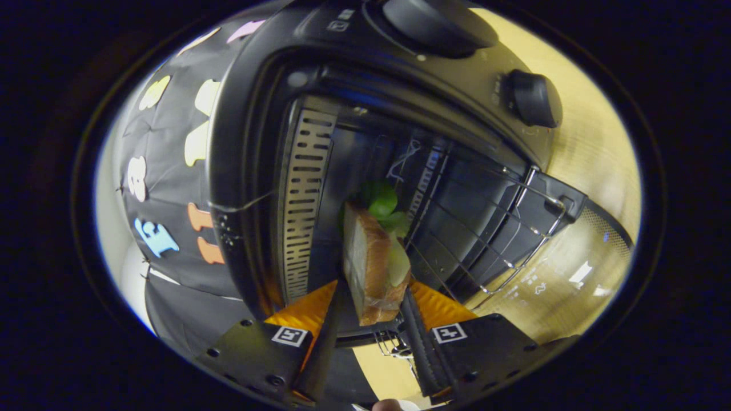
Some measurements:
Question: closer one? the surface at <469, 265> / the surface at <439, 253>
Answer: the surface at <469, 265>

Question: closer one? the surface at <516, 200> / the surface at <430, 259>
Answer: the surface at <516, 200>

Question: closer one? the surface at <485, 233> / the surface at <473, 325>
Answer: the surface at <473, 325>

